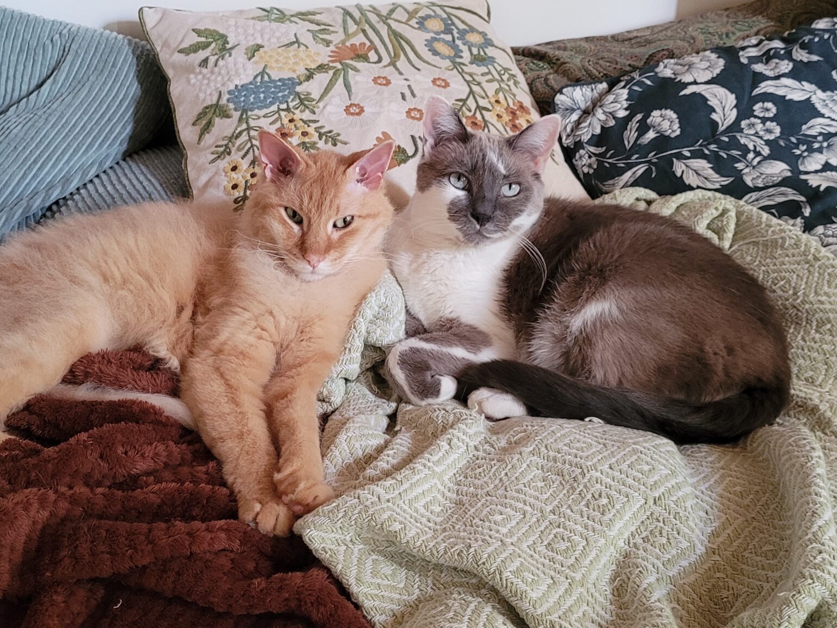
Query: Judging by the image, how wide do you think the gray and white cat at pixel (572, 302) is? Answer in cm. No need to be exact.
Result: 18 cm
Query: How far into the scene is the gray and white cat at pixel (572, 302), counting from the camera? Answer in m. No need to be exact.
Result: 0.69 m
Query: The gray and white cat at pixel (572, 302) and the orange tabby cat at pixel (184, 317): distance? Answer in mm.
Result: 308 mm
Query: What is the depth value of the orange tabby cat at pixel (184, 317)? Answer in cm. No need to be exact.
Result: 69 cm
